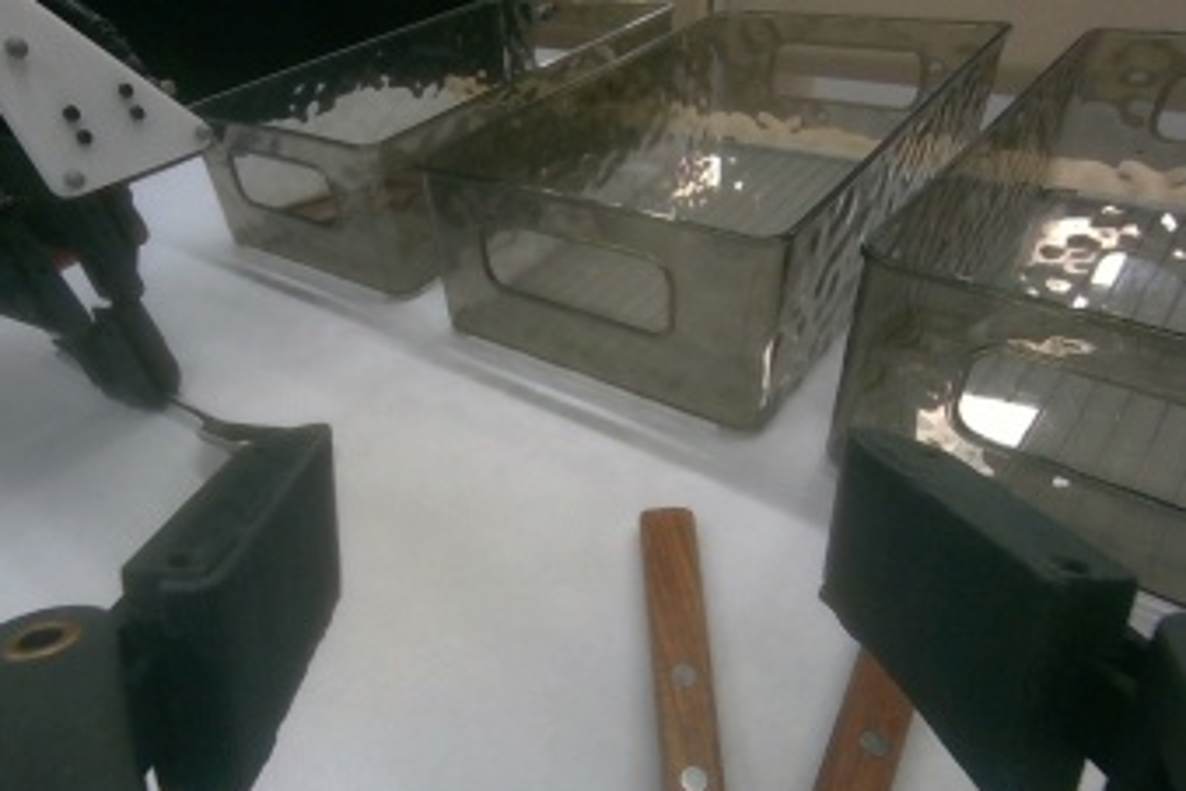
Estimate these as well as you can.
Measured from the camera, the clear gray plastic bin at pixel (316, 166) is 352 mm away.
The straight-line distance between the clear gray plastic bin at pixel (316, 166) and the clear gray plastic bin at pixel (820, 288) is 229 mm.
